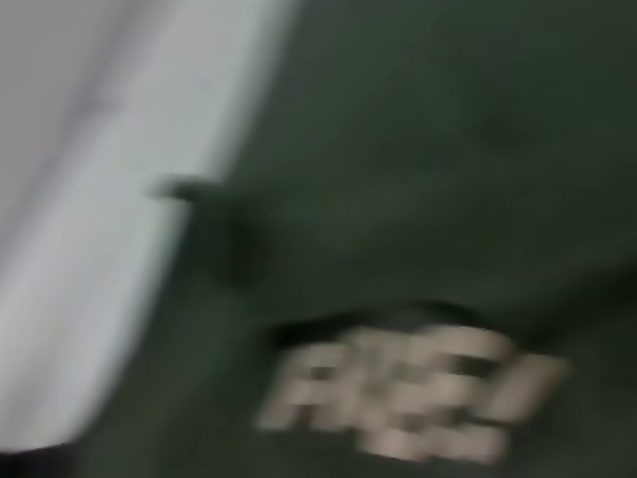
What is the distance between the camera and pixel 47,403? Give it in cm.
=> 65.6 cm
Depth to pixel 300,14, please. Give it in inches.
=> 25.0 in
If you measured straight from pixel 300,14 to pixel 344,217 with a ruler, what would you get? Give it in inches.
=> 8.1 in
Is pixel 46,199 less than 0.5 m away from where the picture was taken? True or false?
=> False
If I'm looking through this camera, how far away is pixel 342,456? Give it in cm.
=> 40.9 cm
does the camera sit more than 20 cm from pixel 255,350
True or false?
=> True
